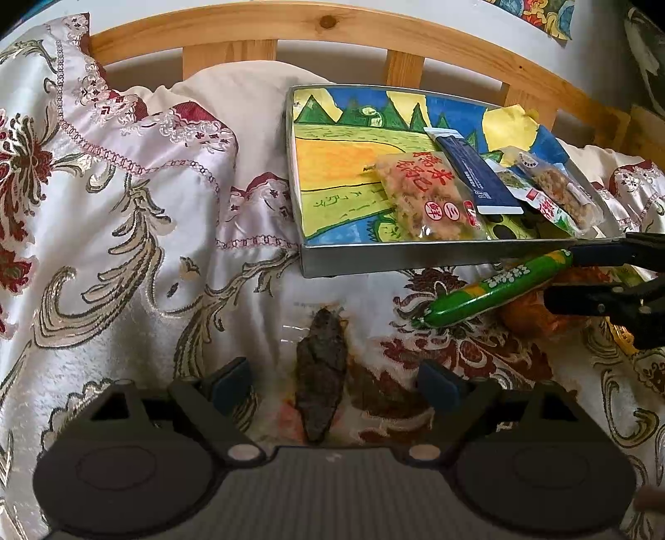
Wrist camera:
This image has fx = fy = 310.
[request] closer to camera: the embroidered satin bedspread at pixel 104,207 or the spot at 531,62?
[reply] embroidered satin bedspread at pixel 104,207
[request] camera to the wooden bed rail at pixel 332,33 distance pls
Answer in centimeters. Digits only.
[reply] 27.6
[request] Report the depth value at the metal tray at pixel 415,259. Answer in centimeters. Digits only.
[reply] 20.8
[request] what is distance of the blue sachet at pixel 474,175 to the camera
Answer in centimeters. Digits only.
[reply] 25.5
